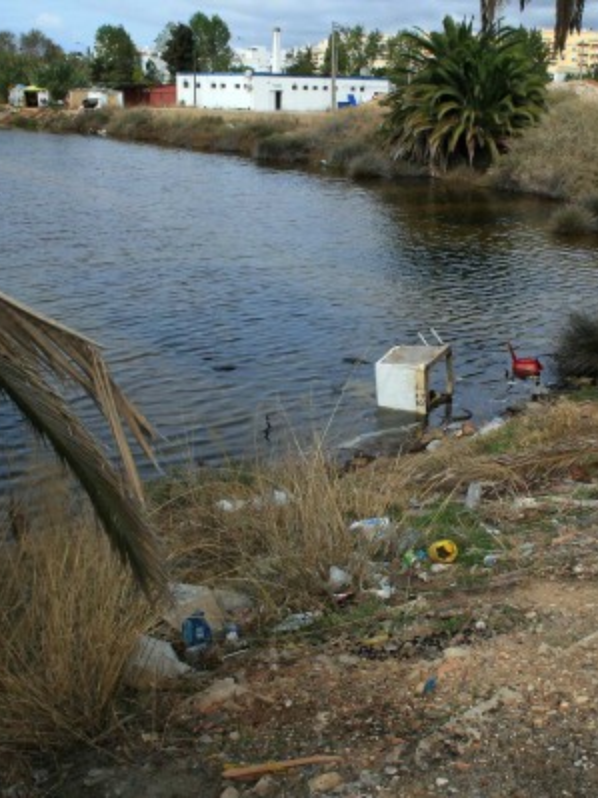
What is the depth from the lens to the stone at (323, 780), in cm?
387.9
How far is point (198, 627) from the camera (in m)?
5.352
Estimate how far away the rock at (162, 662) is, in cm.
487.1
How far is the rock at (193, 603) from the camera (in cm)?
572.7
